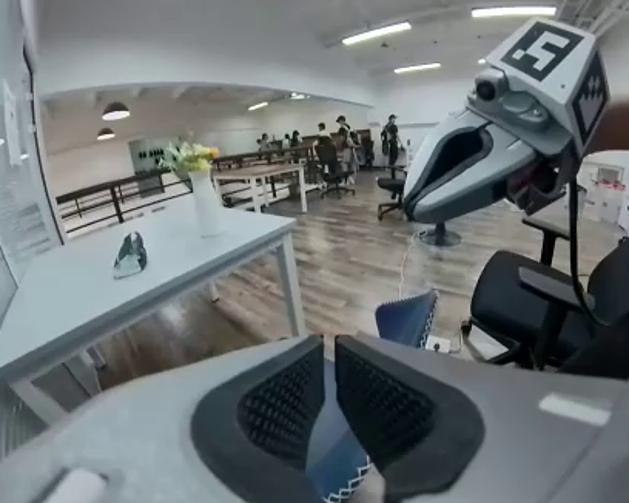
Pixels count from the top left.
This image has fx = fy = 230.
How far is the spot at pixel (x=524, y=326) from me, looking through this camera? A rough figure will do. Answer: 58 cm.
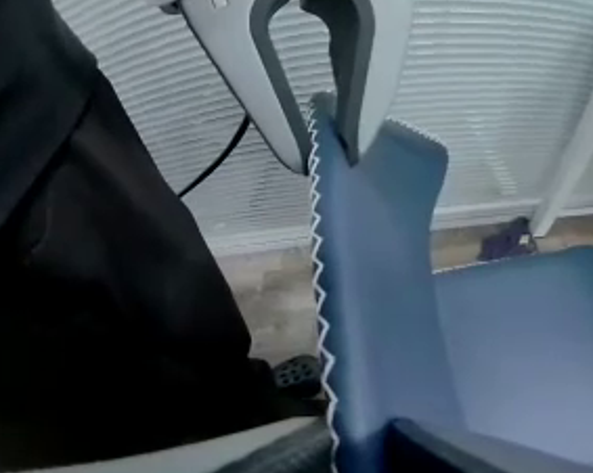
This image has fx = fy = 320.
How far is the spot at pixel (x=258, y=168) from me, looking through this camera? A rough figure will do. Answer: 91 cm.
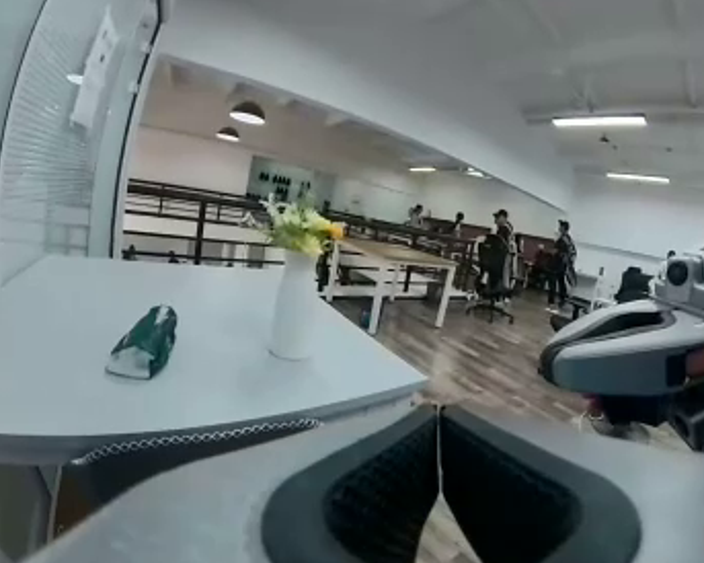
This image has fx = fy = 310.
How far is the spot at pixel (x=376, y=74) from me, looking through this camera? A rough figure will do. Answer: 324 cm.
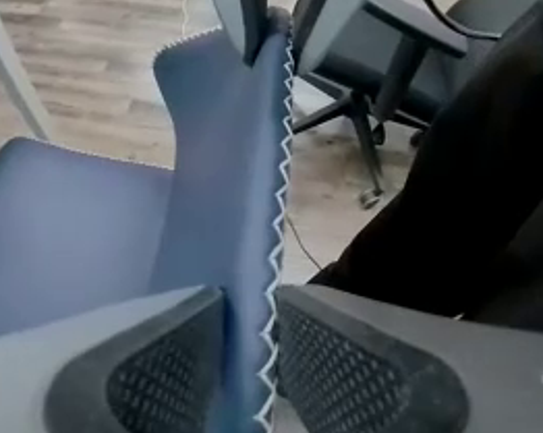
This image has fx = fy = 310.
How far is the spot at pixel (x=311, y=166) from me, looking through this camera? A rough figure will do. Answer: 109 cm.
